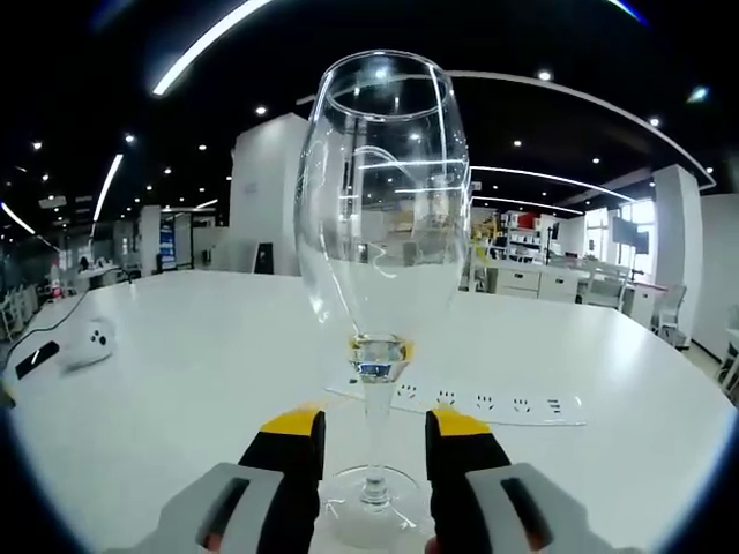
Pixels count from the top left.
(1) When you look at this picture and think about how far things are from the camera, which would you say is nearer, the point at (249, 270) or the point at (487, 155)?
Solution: The point at (249, 270).
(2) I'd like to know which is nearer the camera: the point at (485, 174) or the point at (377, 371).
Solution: The point at (377, 371).
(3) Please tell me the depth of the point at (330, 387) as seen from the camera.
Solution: About 0.9 feet.
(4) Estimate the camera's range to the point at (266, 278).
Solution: About 3.4 feet.
